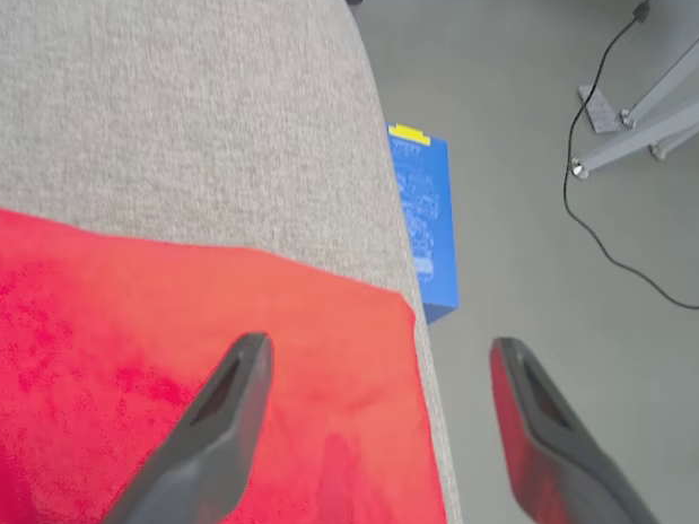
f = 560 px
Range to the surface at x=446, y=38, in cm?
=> 103.9 centimetres
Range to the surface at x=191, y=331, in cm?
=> 20.4 centimetres
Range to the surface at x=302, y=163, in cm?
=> 24.5 centimetres
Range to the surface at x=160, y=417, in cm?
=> 19.0 centimetres
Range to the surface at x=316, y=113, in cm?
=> 26.3 centimetres
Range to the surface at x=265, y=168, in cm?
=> 24.4 centimetres
